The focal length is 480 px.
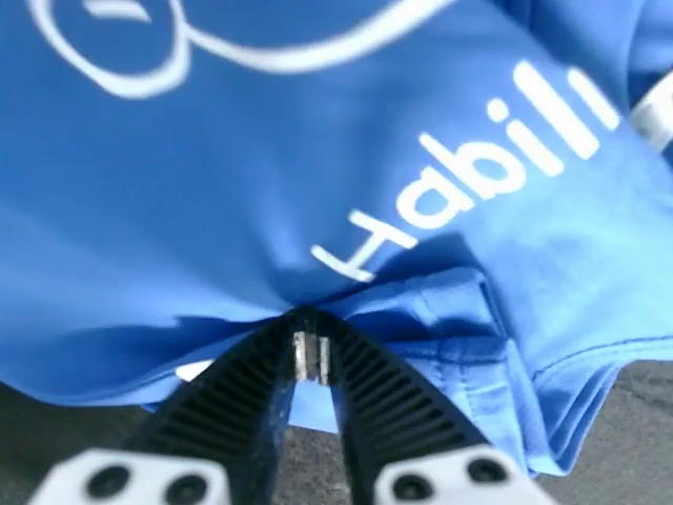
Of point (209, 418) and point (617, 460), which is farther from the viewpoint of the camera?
point (617, 460)

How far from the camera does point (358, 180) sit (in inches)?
4.62

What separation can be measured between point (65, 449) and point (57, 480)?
0.571ft

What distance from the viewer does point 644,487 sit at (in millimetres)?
189

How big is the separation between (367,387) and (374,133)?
57 millimetres

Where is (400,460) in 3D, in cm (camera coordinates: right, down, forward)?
(1.2, 3.6, 8.1)

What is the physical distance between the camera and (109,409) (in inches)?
7.73

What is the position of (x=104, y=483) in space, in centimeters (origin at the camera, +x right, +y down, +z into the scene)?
(-3.4, 3.6, 7.3)

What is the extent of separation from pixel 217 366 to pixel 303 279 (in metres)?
0.037

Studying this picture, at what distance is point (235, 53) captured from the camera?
106 millimetres

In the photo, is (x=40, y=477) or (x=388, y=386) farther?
(x=40, y=477)

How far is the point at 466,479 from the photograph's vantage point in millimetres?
74

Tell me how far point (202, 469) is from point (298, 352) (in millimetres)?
49

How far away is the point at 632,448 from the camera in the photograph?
0.177 meters

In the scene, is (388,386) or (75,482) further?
(388,386)

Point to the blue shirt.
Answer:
[317,158]

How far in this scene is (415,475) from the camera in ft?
0.246

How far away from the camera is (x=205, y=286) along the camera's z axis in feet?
0.447
